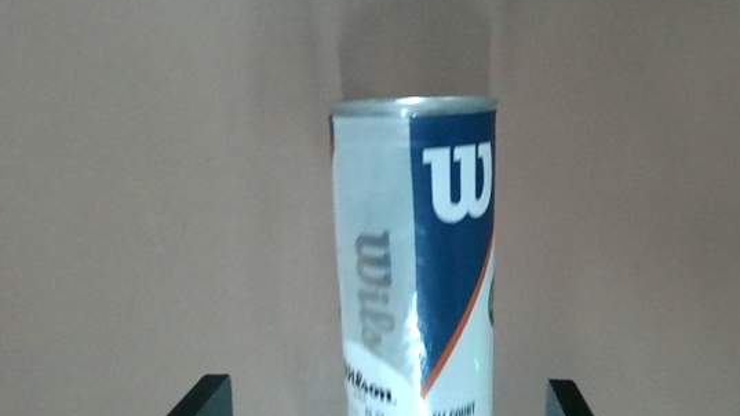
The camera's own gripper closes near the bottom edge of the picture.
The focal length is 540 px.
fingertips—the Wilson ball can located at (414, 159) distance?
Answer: approx. 3.7 in
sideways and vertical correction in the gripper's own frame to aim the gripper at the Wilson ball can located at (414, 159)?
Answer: right 0.3 in / up 3.0 in
